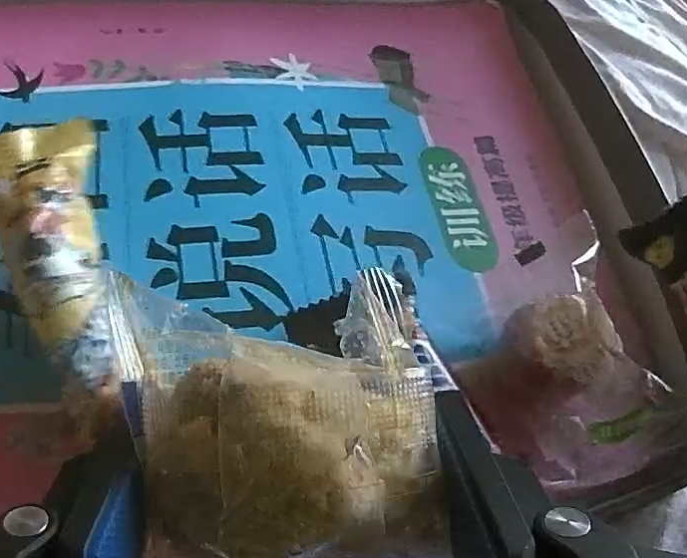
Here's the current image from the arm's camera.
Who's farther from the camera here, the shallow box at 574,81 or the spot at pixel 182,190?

shallow box at 574,81

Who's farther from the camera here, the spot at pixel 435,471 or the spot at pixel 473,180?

spot at pixel 473,180

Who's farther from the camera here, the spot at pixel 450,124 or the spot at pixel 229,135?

spot at pixel 450,124

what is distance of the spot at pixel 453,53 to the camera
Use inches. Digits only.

9.8

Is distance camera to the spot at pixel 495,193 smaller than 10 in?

yep

